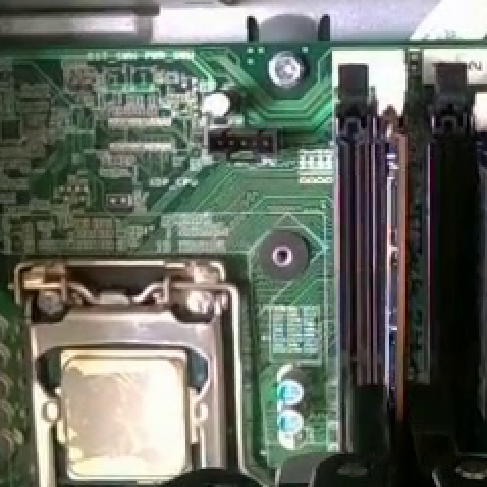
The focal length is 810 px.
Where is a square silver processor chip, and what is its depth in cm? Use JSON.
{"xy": [125, 398], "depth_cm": 19.0}
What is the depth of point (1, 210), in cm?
19.0
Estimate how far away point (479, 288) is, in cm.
17.2
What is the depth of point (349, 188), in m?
0.177
